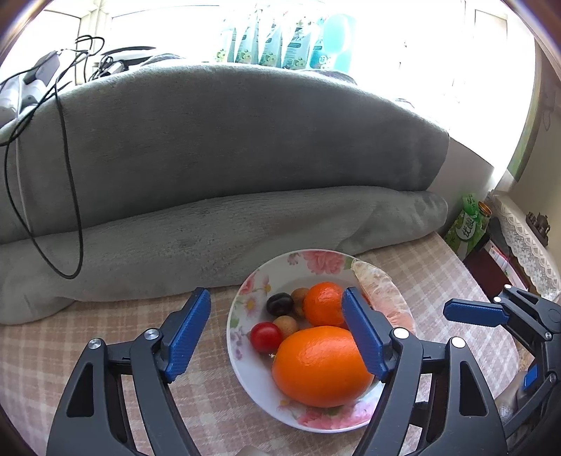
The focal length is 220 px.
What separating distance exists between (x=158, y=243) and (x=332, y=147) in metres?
0.197

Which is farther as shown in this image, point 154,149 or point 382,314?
point 154,149

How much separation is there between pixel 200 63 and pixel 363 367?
255mm

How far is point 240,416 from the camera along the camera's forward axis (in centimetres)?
12.6

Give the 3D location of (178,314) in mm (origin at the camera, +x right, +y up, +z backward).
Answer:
(-45, -37, -86)

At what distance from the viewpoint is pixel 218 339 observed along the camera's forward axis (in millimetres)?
174

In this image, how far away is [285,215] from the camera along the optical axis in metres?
0.219

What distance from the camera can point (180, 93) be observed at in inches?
5.00

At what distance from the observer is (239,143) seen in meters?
0.177

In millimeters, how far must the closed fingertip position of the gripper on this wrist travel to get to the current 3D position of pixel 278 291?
73

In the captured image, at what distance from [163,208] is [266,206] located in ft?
0.334

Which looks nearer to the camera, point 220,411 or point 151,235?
point 220,411

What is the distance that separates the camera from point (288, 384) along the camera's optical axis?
117 mm

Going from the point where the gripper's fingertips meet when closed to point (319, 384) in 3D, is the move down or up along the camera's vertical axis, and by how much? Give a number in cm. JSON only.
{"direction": "down", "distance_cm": 5.9}

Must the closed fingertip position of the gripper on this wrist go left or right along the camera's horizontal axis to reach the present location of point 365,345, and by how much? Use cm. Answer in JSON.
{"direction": "right", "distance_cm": 3.9}

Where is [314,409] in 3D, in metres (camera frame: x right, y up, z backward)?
(0.028, -0.132, -0.121)

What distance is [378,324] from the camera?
0.079 m

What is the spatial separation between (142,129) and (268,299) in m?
0.178

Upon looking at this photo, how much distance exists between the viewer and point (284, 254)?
0.214 m

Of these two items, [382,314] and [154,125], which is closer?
[382,314]

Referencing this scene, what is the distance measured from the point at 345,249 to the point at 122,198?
0.253m

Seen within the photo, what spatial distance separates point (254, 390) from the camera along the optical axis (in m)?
0.122

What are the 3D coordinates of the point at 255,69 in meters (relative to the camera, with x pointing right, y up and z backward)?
(-0.017, 0.134, -0.139)

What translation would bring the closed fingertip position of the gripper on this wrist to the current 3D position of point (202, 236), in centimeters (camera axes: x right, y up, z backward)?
(-6.5, 3.2, -5.2)

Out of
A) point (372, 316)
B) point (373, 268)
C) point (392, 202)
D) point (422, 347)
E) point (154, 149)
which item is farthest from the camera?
point (392, 202)

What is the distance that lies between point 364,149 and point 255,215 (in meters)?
0.153

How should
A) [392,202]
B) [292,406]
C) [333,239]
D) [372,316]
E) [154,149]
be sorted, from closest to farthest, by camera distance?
[372,316] < [292,406] < [154,149] < [333,239] < [392,202]
